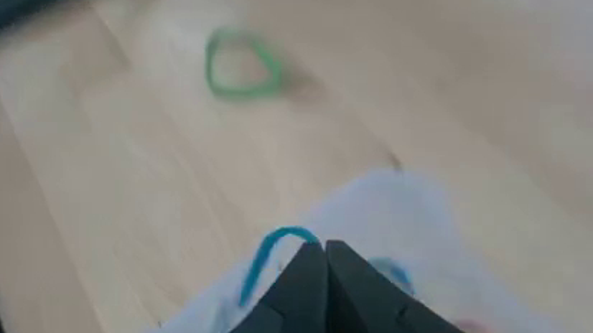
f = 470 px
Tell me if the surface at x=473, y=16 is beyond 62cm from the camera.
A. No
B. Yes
A
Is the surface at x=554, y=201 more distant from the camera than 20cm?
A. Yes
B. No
A
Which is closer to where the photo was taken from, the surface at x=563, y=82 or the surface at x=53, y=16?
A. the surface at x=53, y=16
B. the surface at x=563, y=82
B
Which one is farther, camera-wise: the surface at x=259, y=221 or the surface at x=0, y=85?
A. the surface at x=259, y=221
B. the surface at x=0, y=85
B
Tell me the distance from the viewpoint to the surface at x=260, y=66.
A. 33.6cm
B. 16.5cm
A
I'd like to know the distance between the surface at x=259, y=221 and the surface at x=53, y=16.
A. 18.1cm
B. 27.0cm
B
